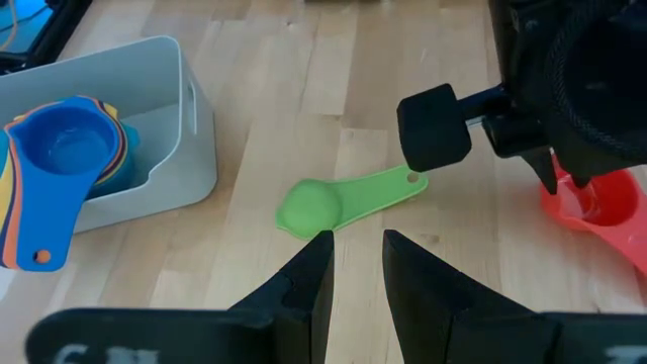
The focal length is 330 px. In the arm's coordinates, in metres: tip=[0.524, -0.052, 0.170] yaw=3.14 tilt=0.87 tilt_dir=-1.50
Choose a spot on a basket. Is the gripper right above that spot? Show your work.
Basket: pixel (192, 142)
Going straight down, the gripper lands at: (360, 317)
Error right in the picture ≈ -0.128 m
Error up in the picture ≈ 0.126 m
Picture right, in the arm's axes = (cos(yaw), sin(yaw)) = (cos(3.14), sin(3.14)) = (-1.000, 0.002)
Picture up, in the arm's axes = (-sin(yaw), cos(yaw)) = (-0.002, -1.000)
Move = error right * picture right + error up * picture up = -0.128 * (-1.000, 0.002) + 0.126 * (-0.002, -1.000) = (0.128, -0.126) m
New position = tip + move = (0.524, -0.052) + (0.128, -0.126) = (0.652, -0.178) m
Distance to move = sqrt(0.128^2 + (-0.126)^2) = 0.180 m
Lined up (within 0.02 m)? 0.180 >= 0.02, so no
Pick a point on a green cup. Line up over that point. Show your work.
Green cup: pixel (339, 202)
Going straight down, the gripper lands at: (360, 317)
Error right in the picture ≈ -0.013 m
Error up in the picture ≈ 0.091 m
Picture right, in the arm's axes = (cos(yaw), sin(yaw)) = (cos(3.14), sin(3.14)) = (-1.000, 0.002)
Picture up, in the arm's axes = (-sin(yaw), cos(yaw)) = (-0.002, -1.000)
Move = error right * picture right + error up * picture up = -0.013 * (-1.000, 0.002) + 0.091 * (-0.002, -1.000) = (0.013, -0.091) m
New position = tip + move = (0.524, -0.052) + (0.013, -0.091) = (0.537, -0.143) m
Distance to move = sqrt(0.013^2 + (-0.091)^2) = 0.092 m
Lined up before moving (within 0.02 m)? 0.092 >= 0.02, so no
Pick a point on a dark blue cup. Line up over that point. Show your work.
Dark blue cup: pixel (56, 157)
Going straight down, the gripper lands at: (360, 317)
Error right in the picture ≈ -0.248 m
Error up in the picture ≈ 0.121 m
Picture right, in the arm's axes = (cos(yaw), sin(yaw)) = (cos(3.14), sin(3.14)) = (-1.000, 0.002)
Picture up, in the arm's axes = (-sin(yaw), cos(yaw)) = (-0.002, -1.000)
Move = error right * picture right + error up * picture up = -0.248 * (-1.000, 0.002) + 0.121 * (-0.002, -1.000) = (0.248, -0.121) m
New position = tip + move = (0.524, -0.052) + (0.248, -0.121) = (0.772, -0.173) m
Distance to move = sqrt(0.248^2 + (-0.121)^2) = 0.276 m
Lined up before moving (within 0.02 m)? 0.276 >= 0.02, so no
